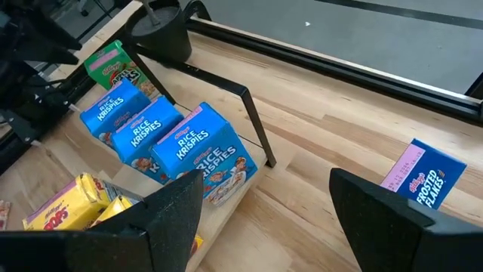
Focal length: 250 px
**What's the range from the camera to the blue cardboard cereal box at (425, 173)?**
205 mm

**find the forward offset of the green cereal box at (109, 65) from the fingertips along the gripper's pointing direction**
342 mm

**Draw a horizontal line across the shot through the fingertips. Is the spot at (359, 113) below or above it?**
above

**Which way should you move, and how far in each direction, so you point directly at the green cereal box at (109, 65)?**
248 mm to the left, then 22 mm up

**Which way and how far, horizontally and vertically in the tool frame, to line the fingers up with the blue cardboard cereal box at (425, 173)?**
140 mm to the right, then 46 mm down

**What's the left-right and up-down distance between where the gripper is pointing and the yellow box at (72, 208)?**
169 mm to the left, then 84 mm down

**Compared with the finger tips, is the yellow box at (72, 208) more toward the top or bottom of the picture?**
bottom

